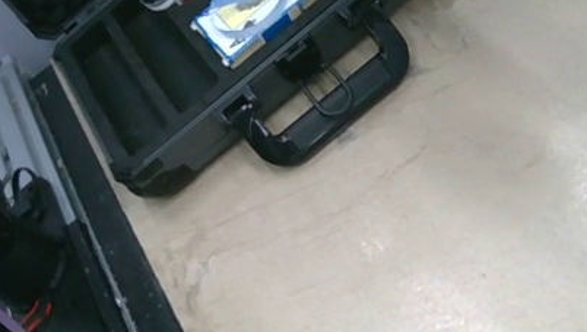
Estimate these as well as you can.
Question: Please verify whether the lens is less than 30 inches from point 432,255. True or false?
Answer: true

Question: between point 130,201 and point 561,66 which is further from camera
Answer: Seen from the camera, of point 130,201 and point 561,66 the further one is point 130,201.

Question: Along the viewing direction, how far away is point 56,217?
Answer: Seen from the camera, point 56,217 lies at a depth of 21.8 inches.

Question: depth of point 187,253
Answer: The camera sees point 187,253 at a depth of 19.2 inches.

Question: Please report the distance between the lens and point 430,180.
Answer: Along the camera's viewing axis, point 430,180 is 17.0 inches out.

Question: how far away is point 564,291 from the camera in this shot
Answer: Point 564,291 appears at a camera distance of 14.3 inches.

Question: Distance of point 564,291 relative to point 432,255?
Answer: Point 432,255 and point 564,291 sit about 3.2 inches from each other.

